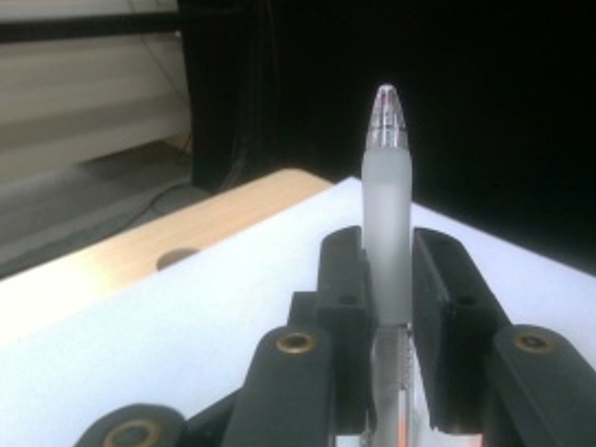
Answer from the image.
Depth of the frosted pen at (386, 211) from the viewer, in m? 0.094 m
Depth of the point at (62, 64) from the viewer, in m? 1.435 m
Depth of the point at (299, 358) from the viewer, in m? 0.067 m
Depth of the point at (132, 9) from the viewer, in m? 1.473 m
Depth of the point at (299, 71) from the viewer, in m? 1.248 m
Depth of the point at (3, 296) from the viewer, in m? 0.418 m
Give me the depth of the point at (518, 136). (Unit: m) 0.742 m
